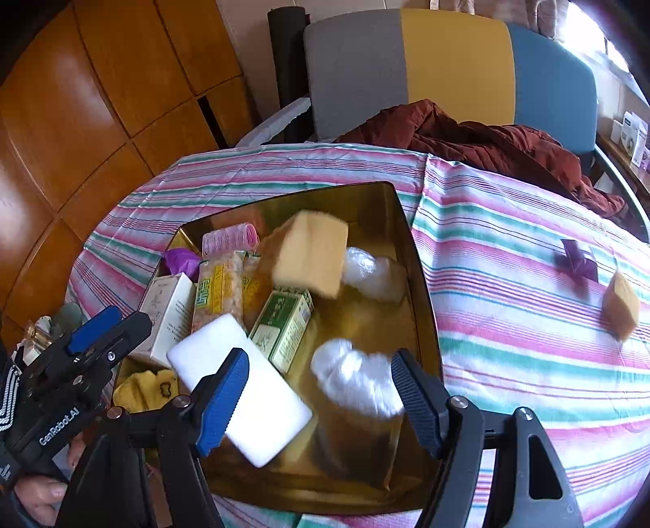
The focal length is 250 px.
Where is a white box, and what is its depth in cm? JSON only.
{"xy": [170, 308], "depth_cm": 21.1}
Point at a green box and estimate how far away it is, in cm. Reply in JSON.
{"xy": [282, 329], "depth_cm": 18.9}
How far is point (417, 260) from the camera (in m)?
0.173
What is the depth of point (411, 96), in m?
0.624
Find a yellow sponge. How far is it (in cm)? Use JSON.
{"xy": [310, 252], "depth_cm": 18.3}
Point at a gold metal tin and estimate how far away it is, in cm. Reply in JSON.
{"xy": [422, 284], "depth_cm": 16.4}
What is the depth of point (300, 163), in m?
0.405
